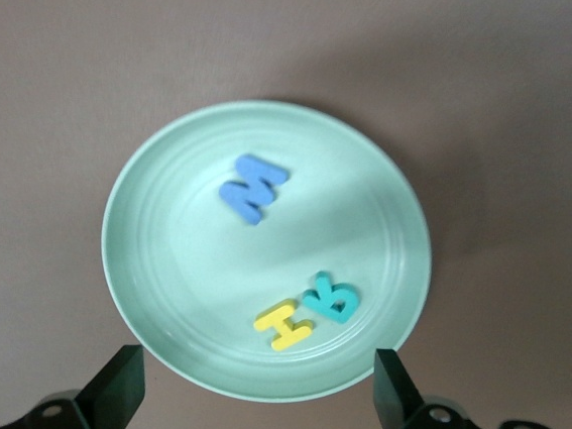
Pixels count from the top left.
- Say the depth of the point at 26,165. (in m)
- 0.256 meters
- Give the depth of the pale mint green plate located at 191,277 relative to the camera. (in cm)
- 26.7 centimeters
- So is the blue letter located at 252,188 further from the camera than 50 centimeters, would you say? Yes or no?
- no
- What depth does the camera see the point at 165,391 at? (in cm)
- 30.7 centimeters
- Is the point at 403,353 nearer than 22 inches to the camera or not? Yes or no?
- yes
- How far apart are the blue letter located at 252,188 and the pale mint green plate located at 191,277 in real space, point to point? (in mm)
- 79 millimeters
